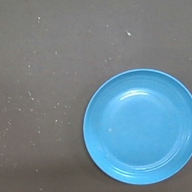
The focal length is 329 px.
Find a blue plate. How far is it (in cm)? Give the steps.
Location: (142, 127)
Edges: (100, 168), (183, 84)
Apparent span = √((183 - 100)² + (168 - 84)²) = 118 px
Actual span ≈ 19.9 cm
Distance from the camera = focal length · actual span / apparent span = 329 · 19.9 / 118 = 55.5 cm
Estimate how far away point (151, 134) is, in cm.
57.4
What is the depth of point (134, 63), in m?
0.565
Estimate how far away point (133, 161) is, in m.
0.582
